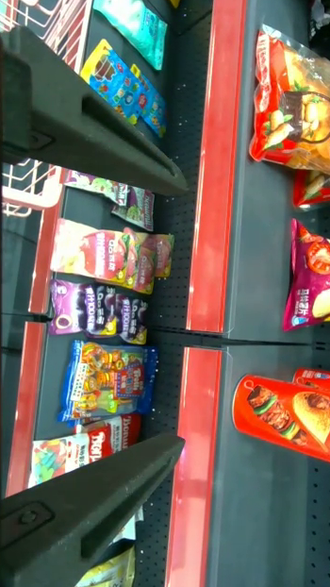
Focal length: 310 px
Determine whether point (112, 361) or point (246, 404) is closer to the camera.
point (246, 404)
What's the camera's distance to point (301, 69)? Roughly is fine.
15 in
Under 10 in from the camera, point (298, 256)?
no
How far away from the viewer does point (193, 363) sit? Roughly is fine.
13 in
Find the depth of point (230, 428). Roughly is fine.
13 in
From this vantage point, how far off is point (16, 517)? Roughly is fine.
3 in
